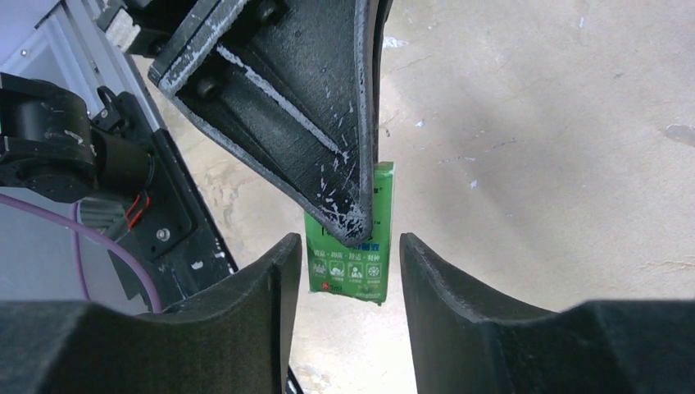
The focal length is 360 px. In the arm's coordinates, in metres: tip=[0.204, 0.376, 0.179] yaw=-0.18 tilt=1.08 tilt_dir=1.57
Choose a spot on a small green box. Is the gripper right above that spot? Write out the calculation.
Small green box: at (348, 270)
Spot straight below the gripper: (350, 239)
Error right in the image ≈ 0.001 m
Error up in the image ≈ -0.013 m
Image right, in the arm's axes = (cos(yaw), sin(yaw)) = (cos(-0.18), sin(-0.18)) = (0.984, -0.179)
Image up, in the arm's axes = (-sin(yaw), cos(yaw)) = (0.179, 0.984)
Move = error right * image right + error up * image up = 0.001 * (0.984, -0.179) + (-0.013) * (0.179, 0.984) = (-0.001, -0.013) m
Goal = tip + move = (0.204, 0.376) + (-0.001, -0.013) = (0.203, 0.363) m
Length of the move = sqrt((-0.001)^2 + (-0.013)^2) = 0.013 m
Lined up (within 0.02 m)? 0.013 < 0.02, so yes
